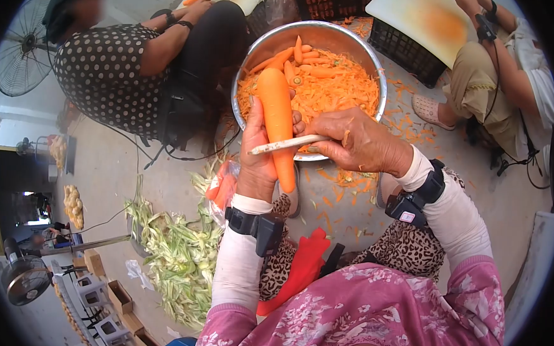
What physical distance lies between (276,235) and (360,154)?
0.153 meters

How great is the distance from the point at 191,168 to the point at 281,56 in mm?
651

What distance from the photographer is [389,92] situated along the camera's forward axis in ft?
2.152

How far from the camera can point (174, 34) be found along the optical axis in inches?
15.34

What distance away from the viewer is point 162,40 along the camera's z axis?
0.362 meters

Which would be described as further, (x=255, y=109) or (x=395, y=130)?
(x=395, y=130)

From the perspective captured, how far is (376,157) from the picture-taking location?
0.678ft

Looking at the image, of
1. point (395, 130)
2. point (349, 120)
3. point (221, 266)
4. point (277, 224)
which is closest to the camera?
point (349, 120)

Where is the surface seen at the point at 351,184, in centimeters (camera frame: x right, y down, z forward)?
(27.8, 4.3, 68.8)

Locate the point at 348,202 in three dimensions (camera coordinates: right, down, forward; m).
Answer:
(0.269, 0.111, 0.696)

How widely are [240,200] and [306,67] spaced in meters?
0.642

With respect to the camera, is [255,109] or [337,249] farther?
[337,249]

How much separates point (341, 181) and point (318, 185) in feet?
0.288

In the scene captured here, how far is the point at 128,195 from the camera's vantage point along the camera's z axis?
3.459ft

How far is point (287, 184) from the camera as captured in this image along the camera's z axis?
27.7 cm

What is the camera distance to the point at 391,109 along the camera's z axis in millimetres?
639

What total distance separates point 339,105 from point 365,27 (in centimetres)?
55.1

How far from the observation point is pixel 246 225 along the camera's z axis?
0.281m

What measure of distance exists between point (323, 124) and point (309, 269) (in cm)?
33.3

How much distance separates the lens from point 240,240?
0.282 meters

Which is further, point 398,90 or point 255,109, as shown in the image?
point 398,90

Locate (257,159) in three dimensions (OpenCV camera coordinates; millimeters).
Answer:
(-27, -20, 271)

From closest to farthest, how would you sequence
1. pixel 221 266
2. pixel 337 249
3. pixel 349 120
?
pixel 349 120 < pixel 221 266 < pixel 337 249
